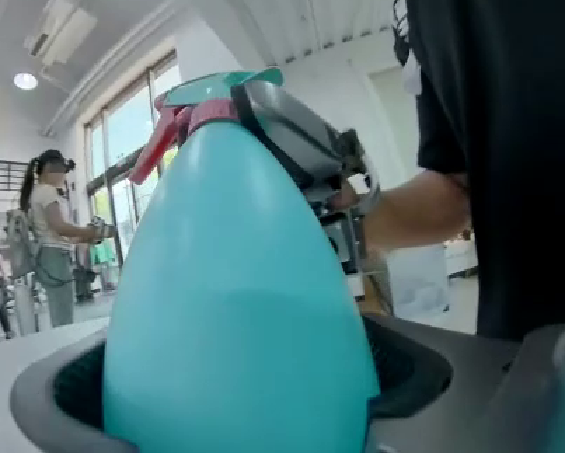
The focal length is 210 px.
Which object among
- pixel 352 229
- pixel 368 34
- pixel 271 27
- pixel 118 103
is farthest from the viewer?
pixel 118 103

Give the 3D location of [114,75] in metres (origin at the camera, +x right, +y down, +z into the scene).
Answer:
(-3.192, -3.031, 2.741)

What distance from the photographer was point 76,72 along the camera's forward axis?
2.482 meters

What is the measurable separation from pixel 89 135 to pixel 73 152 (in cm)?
55.7

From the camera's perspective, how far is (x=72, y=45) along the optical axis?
188.7cm

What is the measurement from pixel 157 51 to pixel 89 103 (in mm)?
2033

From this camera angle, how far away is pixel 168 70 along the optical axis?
2.958 metres

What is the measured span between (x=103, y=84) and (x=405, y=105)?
17.469 ft

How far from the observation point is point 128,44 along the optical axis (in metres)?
2.390

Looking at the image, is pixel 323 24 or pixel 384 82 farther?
pixel 384 82

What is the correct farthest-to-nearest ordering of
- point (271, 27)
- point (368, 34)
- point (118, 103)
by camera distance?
point (118, 103) → point (368, 34) → point (271, 27)

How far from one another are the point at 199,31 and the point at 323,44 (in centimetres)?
208.5

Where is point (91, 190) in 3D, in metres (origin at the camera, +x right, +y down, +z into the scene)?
(-4.141, -0.777, 3.441)

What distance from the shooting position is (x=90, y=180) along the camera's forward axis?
11.397 feet

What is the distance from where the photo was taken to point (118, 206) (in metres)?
3.396

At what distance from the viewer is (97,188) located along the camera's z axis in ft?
11.264

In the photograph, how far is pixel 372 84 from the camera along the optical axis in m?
2.109

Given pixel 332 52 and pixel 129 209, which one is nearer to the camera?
pixel 332 52

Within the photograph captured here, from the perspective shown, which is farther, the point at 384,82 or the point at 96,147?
the point at 96,147

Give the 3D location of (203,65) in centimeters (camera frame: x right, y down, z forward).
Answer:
(-106.6, -239.1, 247.2)

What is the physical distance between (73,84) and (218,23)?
14.849ft

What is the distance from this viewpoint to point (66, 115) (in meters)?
2.884

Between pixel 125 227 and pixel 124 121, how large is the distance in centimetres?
223.6
